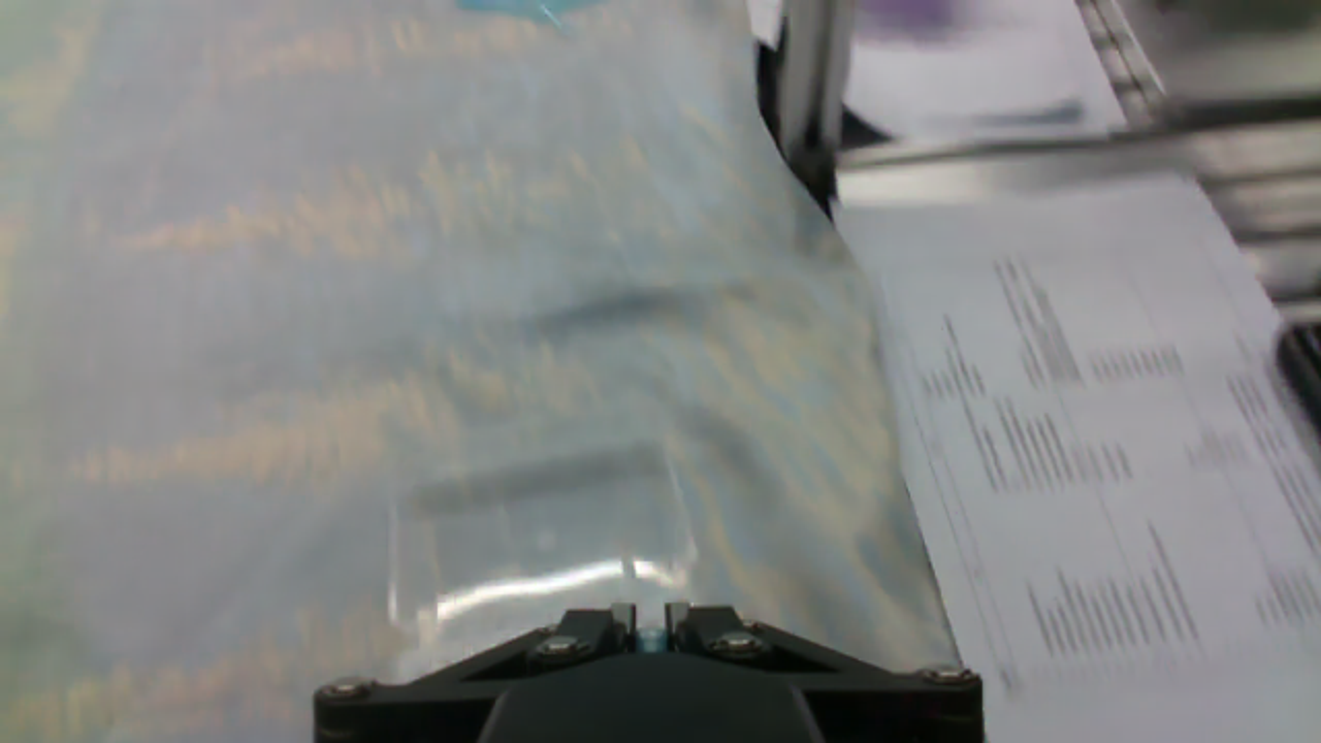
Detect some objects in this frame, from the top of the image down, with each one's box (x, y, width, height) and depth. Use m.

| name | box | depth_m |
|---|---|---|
| metal post | [776, 0, 81, 208] | 0.460 |
| clear plastic bag | [0, 0, 952, 743] | 0.485 |
| white printed paper | [840, 175, 481, 568] | 0.433 |

